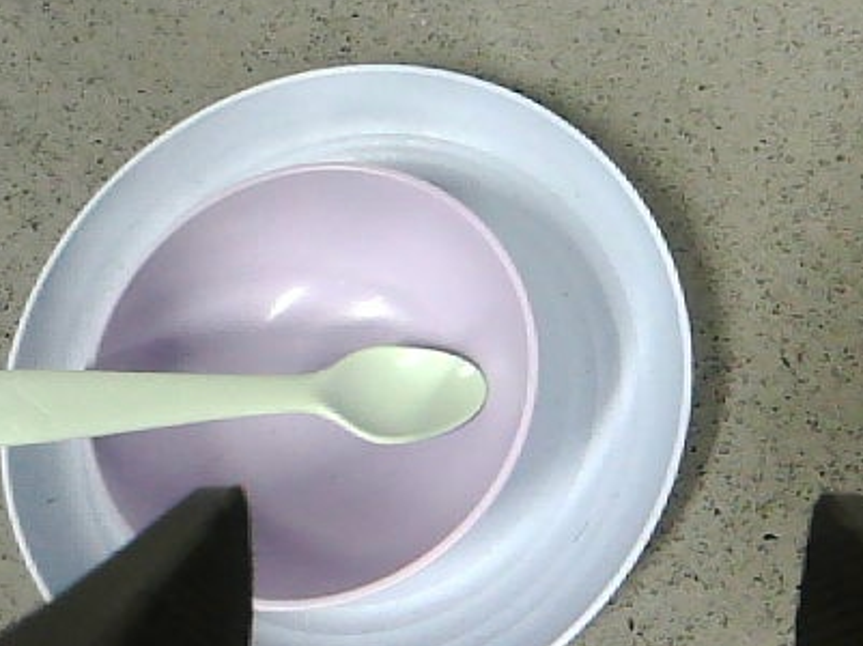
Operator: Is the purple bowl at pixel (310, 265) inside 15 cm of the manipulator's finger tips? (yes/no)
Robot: No.
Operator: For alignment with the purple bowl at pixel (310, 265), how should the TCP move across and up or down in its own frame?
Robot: Left 7.2 cm and down 4.6 cm.
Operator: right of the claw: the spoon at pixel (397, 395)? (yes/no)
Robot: No.
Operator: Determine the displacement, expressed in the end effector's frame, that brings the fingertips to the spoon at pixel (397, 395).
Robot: Left 4.1 cm, down 7.8 cm and forward 20.1 cm.
